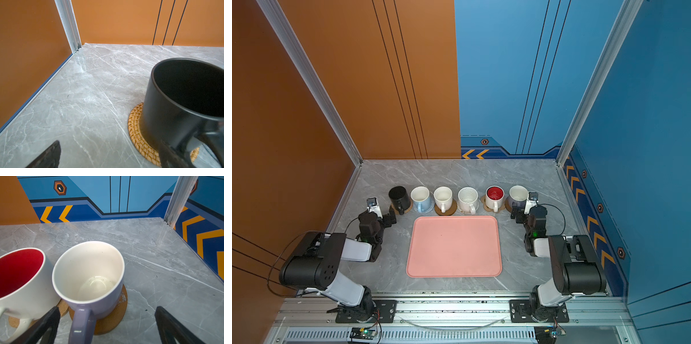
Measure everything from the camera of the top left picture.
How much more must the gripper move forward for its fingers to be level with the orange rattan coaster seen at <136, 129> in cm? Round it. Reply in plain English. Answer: 6 centimetres.
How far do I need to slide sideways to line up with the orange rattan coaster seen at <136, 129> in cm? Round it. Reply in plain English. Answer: That's 5 centimetres to the right.
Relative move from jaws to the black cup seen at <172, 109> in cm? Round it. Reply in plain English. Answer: Travel 5 centimetres to the right, 3 centimetres up and 1 centimetre forward.
